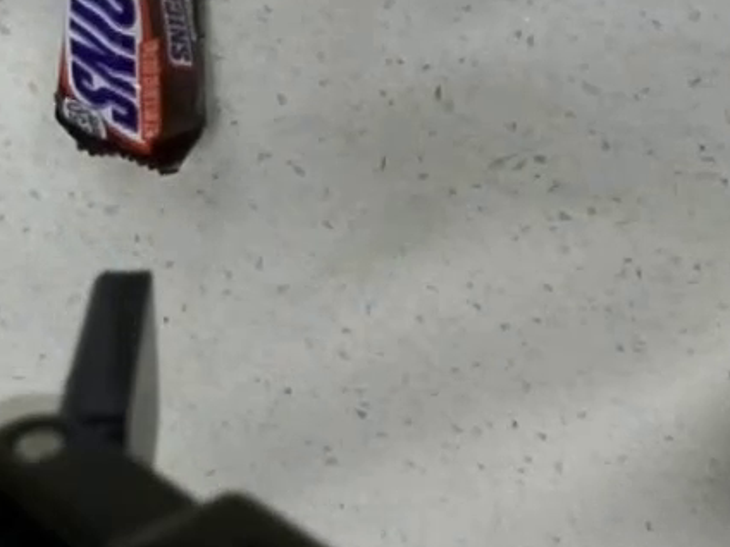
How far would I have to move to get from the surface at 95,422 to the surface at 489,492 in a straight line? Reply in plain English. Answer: Approximately 0.255 meters.
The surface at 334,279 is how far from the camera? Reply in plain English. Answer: It's roughly 0.329 meters from the lens.
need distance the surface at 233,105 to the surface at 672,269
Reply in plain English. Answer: It comes to 0.117 meters.
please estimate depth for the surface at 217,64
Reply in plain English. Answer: Maybe 0.298 meters.
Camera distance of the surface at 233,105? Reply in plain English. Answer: I'd say 0.304 meters.
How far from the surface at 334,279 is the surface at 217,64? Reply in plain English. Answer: The distance is about 0.066 meters.
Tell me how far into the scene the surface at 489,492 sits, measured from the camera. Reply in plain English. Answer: Depth: 0.364 meters.
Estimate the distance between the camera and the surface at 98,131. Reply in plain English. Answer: Looks like 0.285 meters.
